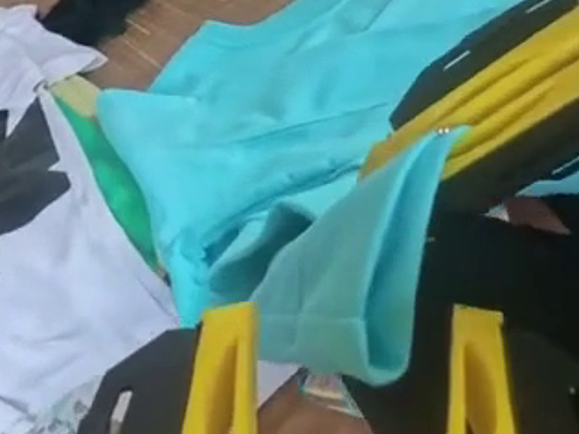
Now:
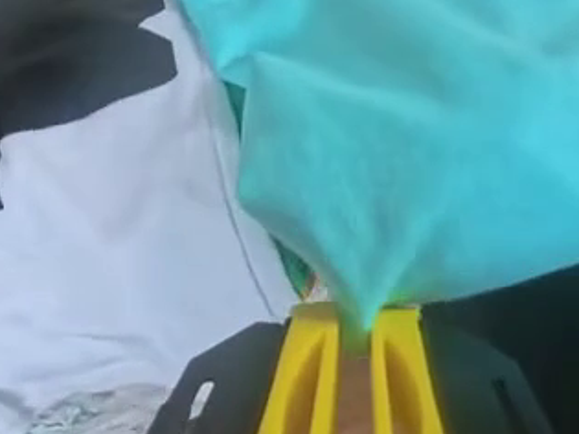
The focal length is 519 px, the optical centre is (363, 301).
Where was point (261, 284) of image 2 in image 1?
[136, 271]
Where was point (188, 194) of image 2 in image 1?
[88, 234]
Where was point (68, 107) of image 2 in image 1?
[24, 216]
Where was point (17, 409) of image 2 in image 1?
[24, 412]
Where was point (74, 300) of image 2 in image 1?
[45, 314]
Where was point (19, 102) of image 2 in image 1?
out of view
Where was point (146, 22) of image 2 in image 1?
[52, 167]
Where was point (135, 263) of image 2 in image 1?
[71, 278]
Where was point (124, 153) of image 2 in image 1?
[55, 227]
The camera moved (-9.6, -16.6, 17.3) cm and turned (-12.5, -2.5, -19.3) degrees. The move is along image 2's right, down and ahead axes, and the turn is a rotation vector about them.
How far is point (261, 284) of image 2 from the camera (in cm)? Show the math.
Same point in image 1: (136, 271)
Lens distortion: too large to triangulate
Depth ≈ 23.1 cm
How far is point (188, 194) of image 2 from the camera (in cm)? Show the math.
Same point in image 1: (88, 234)
Lens distortion: too large to triangulate
Depth ≈ 20.8 cm
